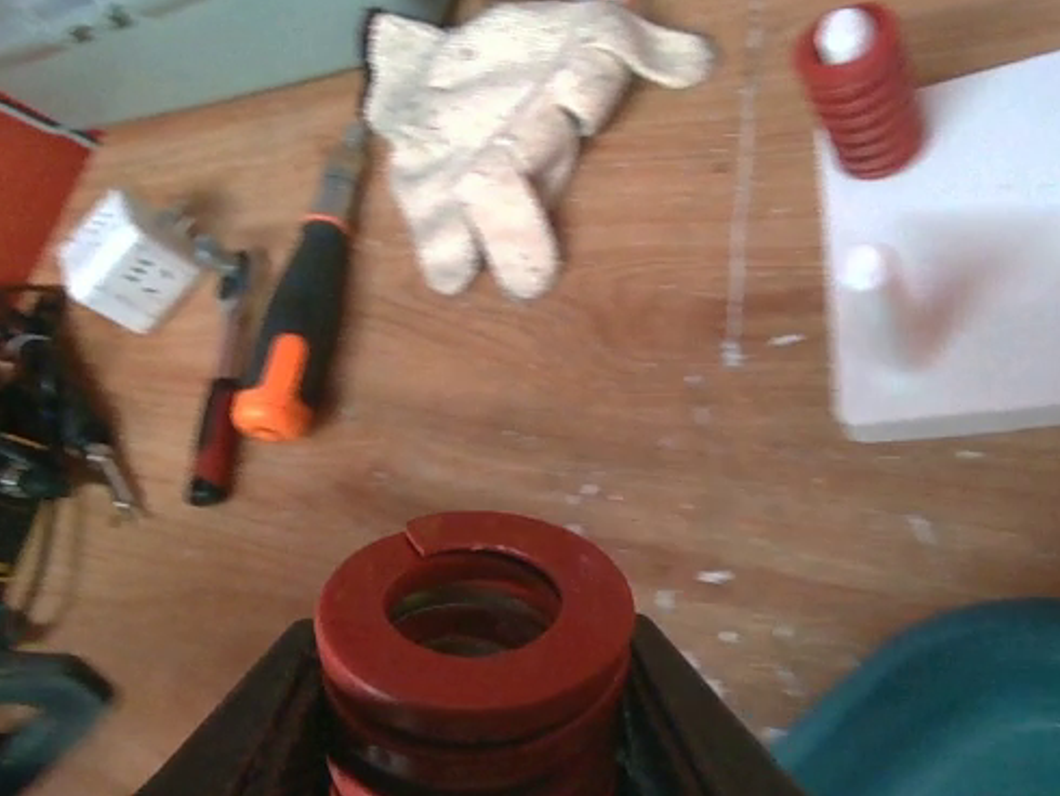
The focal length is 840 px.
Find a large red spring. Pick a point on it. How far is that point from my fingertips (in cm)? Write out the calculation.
Where the fingertips would meet: pixel (476, 657), depth ≈ 9.6 cm
Large red spring: pixel (472, 632), depth ≈ 8.8 cm
Forward = object depth - fingertip depth = 8.8 - 9.6 = -0.8 cm
Right of the fingertips ≈ -0.1 cm
Down from the fingertips ≈ -0.5 cm
Straight-line distance = √(forward² + right² + down²) = √((-0.8)² + (-0.1)² + (-0.5)²) = 0.9 cm
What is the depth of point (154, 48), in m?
0.527
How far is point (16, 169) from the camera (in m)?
0.687
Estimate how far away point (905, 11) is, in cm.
31.7
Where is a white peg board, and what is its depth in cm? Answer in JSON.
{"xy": [1022, 230], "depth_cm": 24.6}
